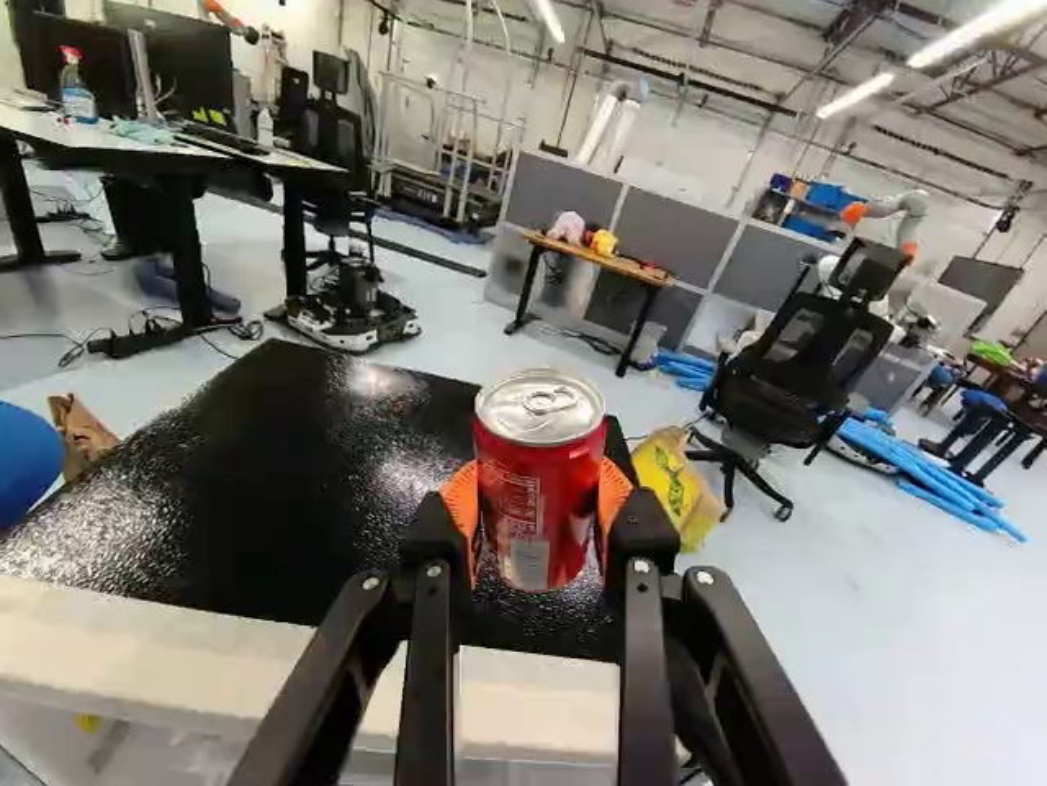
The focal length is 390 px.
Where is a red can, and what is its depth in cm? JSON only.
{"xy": [532, 503], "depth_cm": 13.0}
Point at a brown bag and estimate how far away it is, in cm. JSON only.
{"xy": [95, 438], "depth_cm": 90.1}
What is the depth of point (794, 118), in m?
5.347
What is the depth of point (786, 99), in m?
5.271
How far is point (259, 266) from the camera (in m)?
2.648
